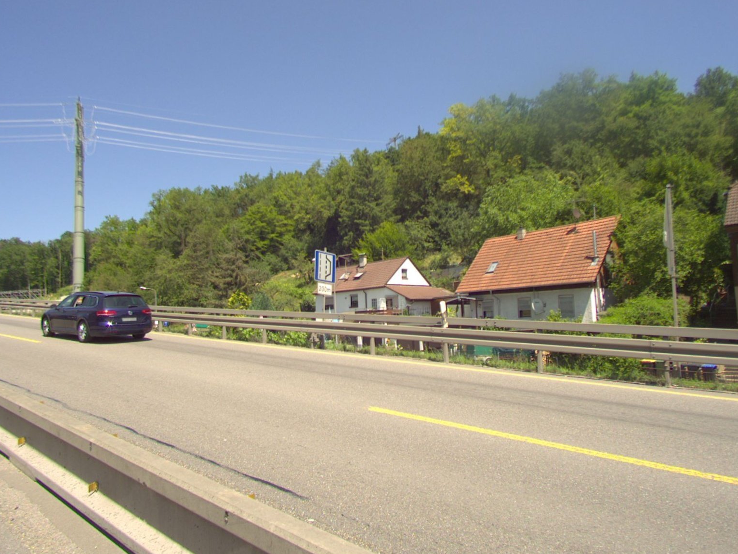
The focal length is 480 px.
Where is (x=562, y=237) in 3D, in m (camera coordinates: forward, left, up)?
(35.46, -13.75, 2.72)

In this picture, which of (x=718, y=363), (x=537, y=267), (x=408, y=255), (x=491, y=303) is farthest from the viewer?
(x=408, y=255)

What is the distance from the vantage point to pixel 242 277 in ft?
166

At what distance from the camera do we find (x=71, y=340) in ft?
45.9

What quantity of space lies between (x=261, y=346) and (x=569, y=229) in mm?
29053

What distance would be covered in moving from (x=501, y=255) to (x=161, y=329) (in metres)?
30.4

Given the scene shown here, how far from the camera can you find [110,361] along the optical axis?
9694 millimetres

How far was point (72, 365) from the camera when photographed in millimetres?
9264

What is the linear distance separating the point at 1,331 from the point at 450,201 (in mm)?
64084

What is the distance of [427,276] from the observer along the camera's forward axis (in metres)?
59.1

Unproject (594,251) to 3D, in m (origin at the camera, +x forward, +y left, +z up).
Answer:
(31.74, -14.29, 1.57)

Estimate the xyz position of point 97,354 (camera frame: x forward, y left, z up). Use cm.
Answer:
(1079, 635, -176)

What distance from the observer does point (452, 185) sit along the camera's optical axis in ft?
232

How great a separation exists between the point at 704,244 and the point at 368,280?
27251 mm

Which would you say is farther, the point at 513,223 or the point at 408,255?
the point at 408,255

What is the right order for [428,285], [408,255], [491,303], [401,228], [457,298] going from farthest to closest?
1. [401,228]
2. [408,255]
3. [428,285]
4. [457,298]
5. [491,303]

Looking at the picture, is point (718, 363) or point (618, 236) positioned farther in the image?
point (618, 236)

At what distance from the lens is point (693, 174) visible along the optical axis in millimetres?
44648

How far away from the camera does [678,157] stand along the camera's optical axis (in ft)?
144

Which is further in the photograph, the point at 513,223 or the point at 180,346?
the point at 513,223

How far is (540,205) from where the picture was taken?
4464 cm

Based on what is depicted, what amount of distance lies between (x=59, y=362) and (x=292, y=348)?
5.29 metres

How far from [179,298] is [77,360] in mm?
70763
